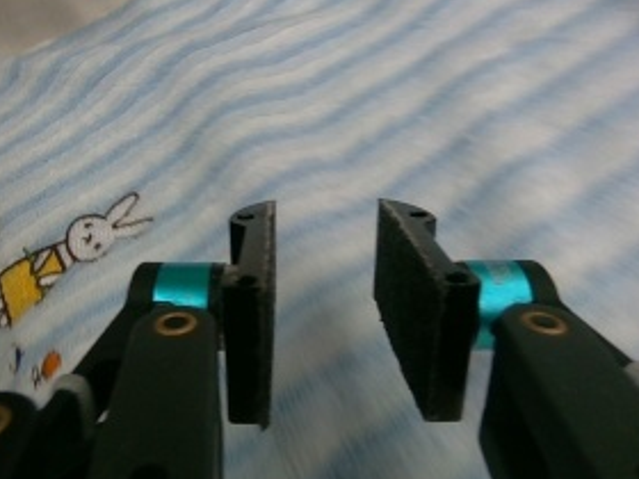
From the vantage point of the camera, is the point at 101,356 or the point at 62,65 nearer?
the point at 101,356

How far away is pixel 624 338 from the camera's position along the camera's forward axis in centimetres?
12.2

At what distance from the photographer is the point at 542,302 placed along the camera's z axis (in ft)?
0.25

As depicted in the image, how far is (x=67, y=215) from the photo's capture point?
0.16m

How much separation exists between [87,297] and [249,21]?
13.5 cm

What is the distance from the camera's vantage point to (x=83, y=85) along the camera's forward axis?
0.661ft

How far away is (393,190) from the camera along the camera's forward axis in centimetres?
15.2

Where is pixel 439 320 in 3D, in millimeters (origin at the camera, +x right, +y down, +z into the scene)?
(17, 12, 74)

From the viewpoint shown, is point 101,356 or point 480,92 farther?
point 480,92

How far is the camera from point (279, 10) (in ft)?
0.69

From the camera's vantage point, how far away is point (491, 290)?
7.6 centimetres

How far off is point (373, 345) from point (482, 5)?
0.471 feet

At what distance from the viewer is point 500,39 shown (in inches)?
7.20

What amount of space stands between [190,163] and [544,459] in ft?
0.47

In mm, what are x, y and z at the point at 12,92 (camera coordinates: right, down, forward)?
(-137, -65, 206)

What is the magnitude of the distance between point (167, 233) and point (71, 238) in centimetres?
3.4

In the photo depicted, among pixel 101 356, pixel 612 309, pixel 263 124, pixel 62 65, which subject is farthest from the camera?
pixel 62 65

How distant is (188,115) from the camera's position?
0.18m

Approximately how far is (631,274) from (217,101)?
142 millimetres

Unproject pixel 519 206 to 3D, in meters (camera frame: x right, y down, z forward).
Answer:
(0.056, -0.009, 0.144)

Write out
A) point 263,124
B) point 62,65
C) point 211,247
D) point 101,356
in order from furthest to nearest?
point 62,65 → point 263,124 → point 211,247 → point 101,356

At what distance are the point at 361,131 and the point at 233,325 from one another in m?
0.11

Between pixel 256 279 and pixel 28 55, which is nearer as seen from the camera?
pixel 256 279
